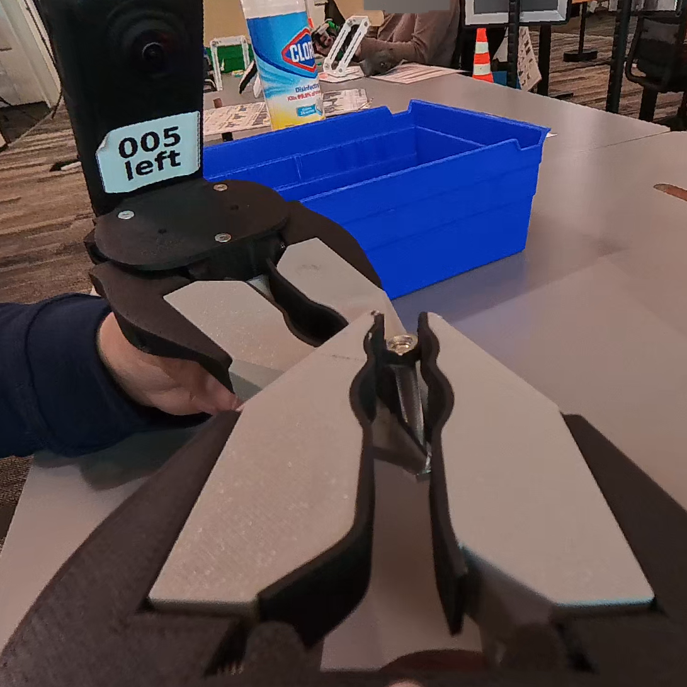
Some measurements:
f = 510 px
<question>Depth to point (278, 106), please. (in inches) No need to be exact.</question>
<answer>29 inches</answer>
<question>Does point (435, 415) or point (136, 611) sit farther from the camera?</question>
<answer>Point (435, 415)</answer>
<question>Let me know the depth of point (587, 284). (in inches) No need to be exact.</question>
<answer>15 inches</answer>
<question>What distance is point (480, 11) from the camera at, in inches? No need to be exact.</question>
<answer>48 inches</answer>
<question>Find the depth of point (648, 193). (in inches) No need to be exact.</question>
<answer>20 inches</answer>
